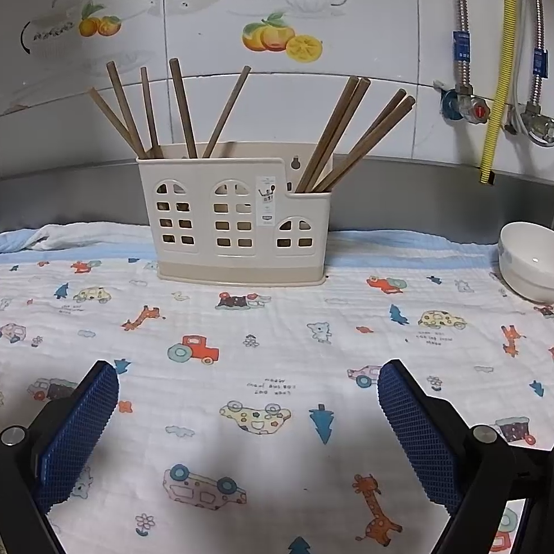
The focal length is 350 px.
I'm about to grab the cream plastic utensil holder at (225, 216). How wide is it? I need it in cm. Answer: about 18.7 cm
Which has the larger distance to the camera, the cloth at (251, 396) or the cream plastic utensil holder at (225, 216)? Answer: the cream plastic utensil holder
